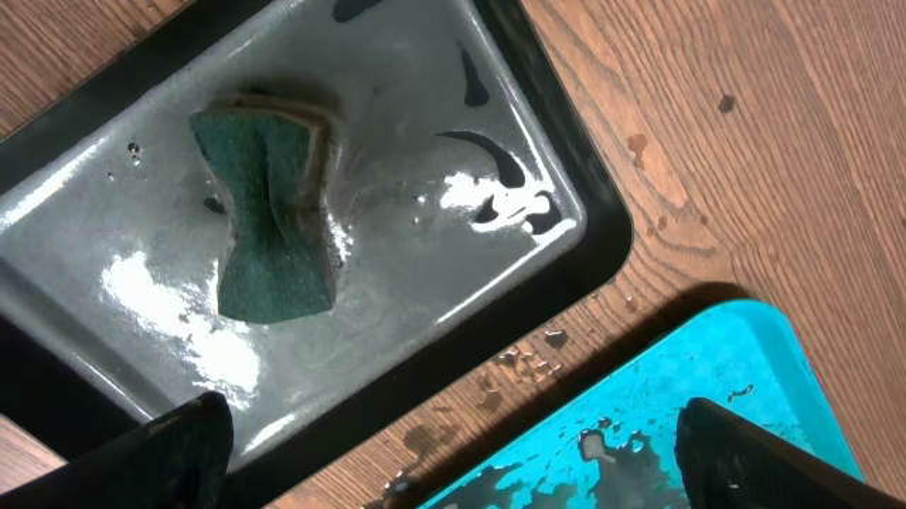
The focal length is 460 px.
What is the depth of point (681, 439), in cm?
9.5
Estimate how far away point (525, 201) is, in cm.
23.5
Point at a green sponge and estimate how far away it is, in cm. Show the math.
Position in the image: (259, 143)
Endpoints: (253, 108), (278, 322)
Apparent size = √((278 - 253)² + (322 - 108)²) = 215 px
Actual size ≈ 9.1 cm
Distance from the camera = focal length × actual size / apparent size = 460 × 9.1 / 215 = 19.5 cm
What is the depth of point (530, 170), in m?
0.230
